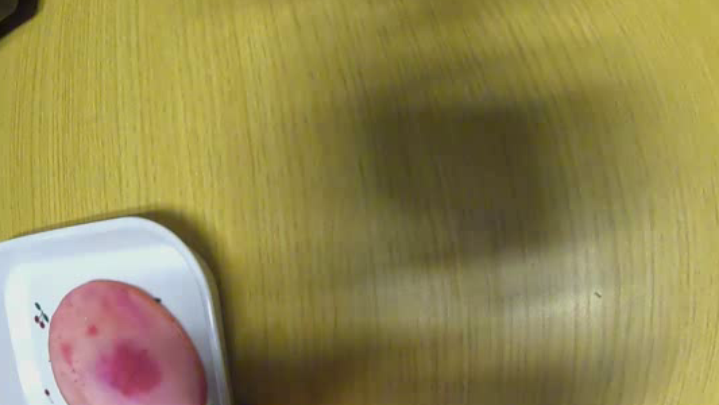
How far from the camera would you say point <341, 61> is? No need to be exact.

149mm

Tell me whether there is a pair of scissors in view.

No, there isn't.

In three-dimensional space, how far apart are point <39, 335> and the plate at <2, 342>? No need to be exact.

29mm

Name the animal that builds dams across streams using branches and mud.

The beaver.

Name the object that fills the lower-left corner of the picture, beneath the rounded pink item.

It is a white dish with rounded corners.

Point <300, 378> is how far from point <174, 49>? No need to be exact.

157mm

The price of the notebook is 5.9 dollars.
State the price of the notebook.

The notebook costs 5.9 dollars.

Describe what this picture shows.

A pinkish, egg-shaped object with darker red blotches rests on a white dish decorated with small cherries, on a yellowish wood-grain surface.

